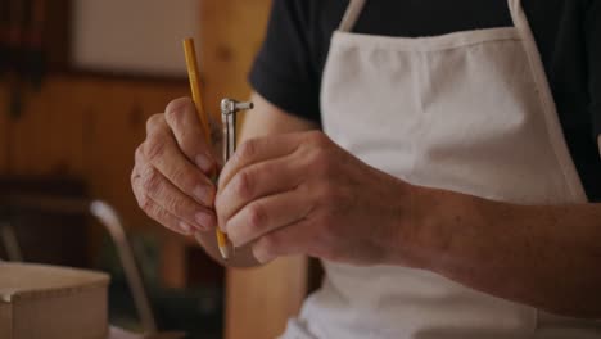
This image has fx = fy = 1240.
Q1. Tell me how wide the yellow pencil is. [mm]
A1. 6 millimetres

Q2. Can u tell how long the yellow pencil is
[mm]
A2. 165 millimetres

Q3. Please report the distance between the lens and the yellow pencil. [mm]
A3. 966 millimetres

